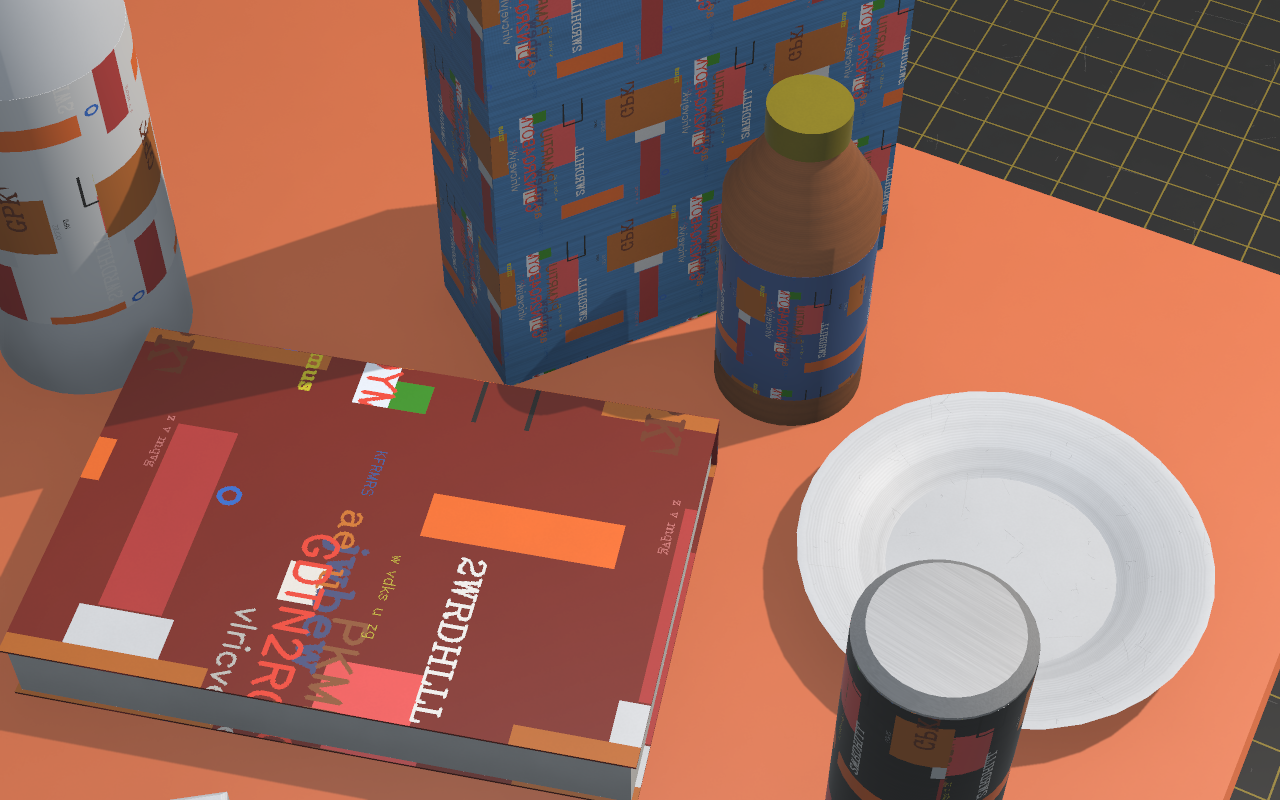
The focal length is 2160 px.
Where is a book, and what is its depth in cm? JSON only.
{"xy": [375, 564], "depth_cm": 74.5}
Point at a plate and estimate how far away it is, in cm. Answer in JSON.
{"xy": [1028, 526], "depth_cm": 78.5}
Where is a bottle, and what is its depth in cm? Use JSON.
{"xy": [797, 259], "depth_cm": 75.0}
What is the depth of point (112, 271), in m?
0.786
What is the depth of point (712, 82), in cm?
76.2
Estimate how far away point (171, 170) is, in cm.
90.7
